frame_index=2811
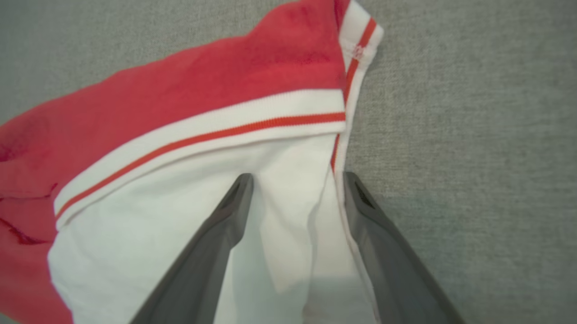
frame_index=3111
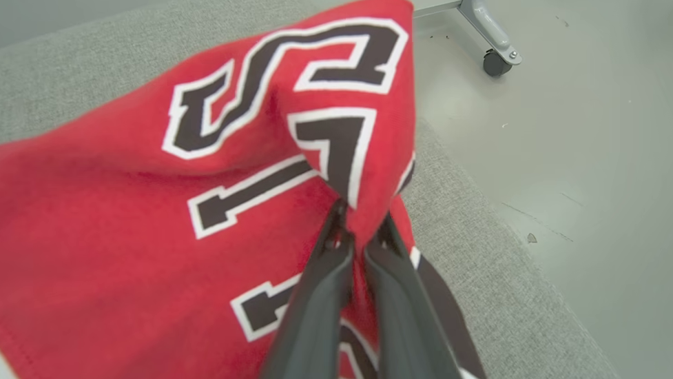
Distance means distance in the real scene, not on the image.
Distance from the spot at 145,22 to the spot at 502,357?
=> 32 centimetres
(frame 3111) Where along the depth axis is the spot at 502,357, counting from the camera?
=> 17 centimetres
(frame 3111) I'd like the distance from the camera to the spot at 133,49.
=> 24 centimetres
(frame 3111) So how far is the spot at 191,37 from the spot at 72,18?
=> 35 centimetres
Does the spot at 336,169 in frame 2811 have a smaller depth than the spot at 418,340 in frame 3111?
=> No
